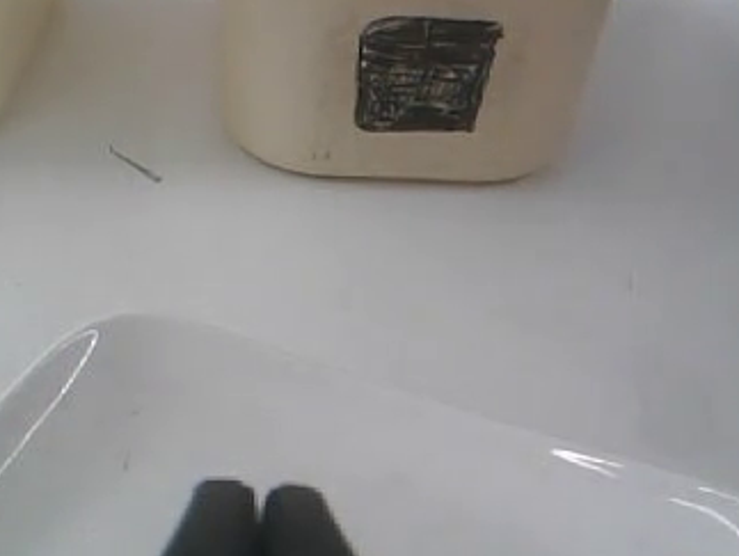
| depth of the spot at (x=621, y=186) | 21 in |
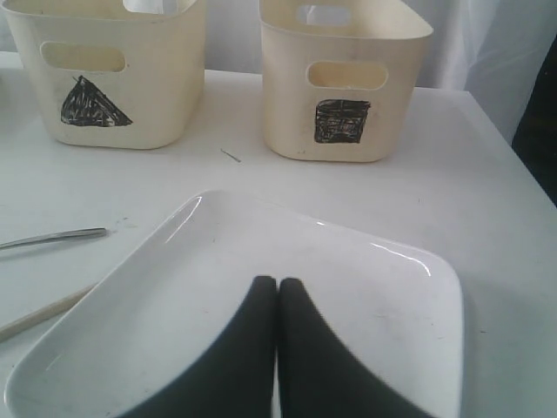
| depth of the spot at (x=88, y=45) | 16 in |
